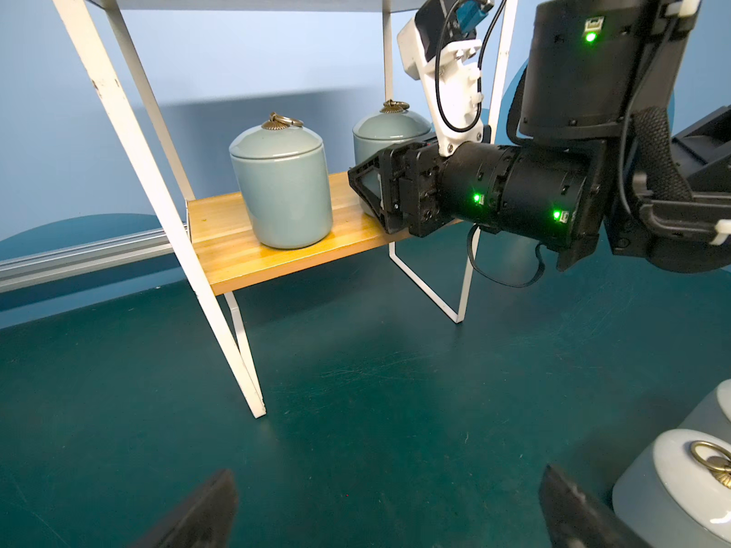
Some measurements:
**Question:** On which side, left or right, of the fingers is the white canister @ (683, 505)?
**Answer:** Pretty sure it's right.

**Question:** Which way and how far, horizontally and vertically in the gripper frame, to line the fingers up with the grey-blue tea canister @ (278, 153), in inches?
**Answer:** You'd move 3.1 in left and 3.0 in up.

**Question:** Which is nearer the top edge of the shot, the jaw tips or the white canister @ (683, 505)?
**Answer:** The jaw tips are closer to the top edge than the white canister @ (683, 505).

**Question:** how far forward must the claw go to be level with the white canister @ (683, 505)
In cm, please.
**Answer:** 5.4 cm.

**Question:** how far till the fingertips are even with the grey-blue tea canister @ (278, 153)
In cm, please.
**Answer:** Roughly 18.4 cm ahead of the tips.

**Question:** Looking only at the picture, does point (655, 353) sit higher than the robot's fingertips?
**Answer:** Yes.

